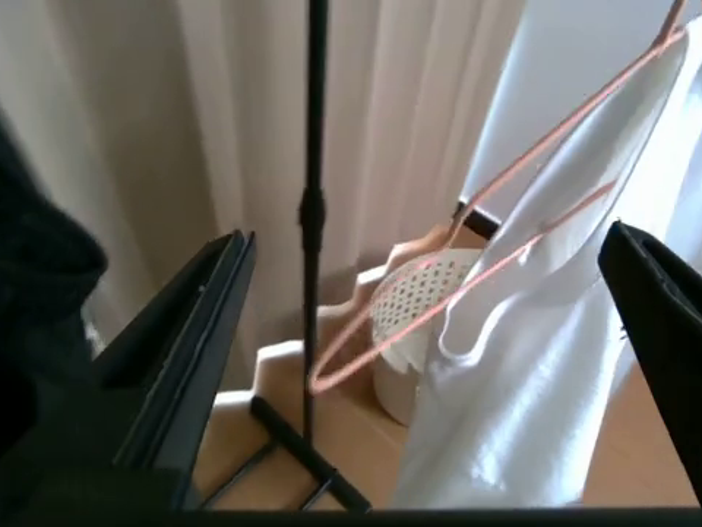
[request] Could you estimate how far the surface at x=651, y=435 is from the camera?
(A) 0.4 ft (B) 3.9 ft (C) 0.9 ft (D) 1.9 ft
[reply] B
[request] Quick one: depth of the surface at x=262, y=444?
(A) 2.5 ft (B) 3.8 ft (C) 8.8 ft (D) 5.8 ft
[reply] B
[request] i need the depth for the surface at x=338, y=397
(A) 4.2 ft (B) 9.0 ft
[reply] A
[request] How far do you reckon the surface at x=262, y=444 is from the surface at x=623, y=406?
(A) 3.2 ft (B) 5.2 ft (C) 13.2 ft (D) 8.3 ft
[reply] A
